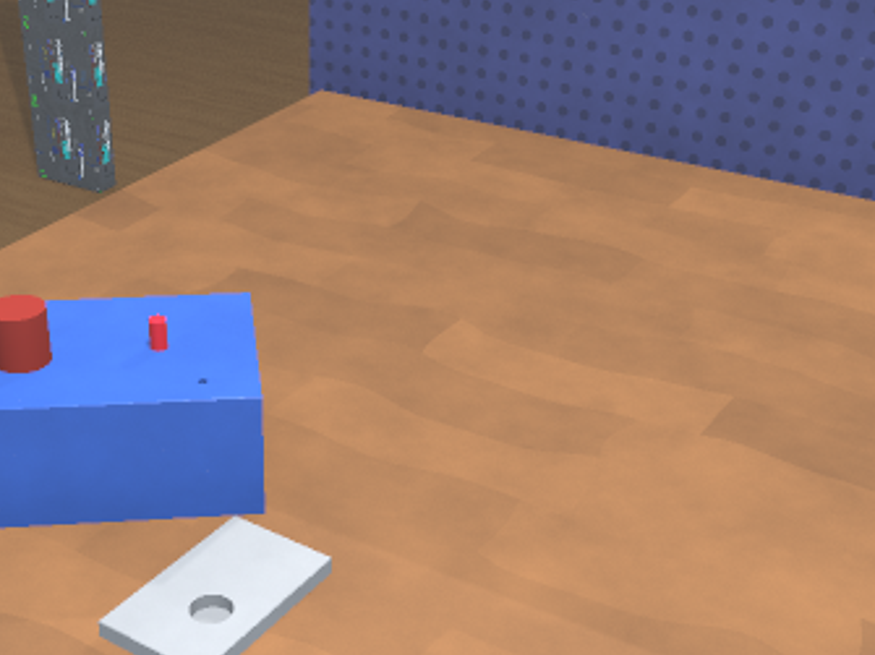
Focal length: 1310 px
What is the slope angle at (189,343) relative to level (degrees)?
0°
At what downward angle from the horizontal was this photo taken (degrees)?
28°
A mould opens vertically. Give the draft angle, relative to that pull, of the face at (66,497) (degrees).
0°
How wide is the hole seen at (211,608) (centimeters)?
2 cm
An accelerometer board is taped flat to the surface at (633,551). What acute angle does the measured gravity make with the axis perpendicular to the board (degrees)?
0°
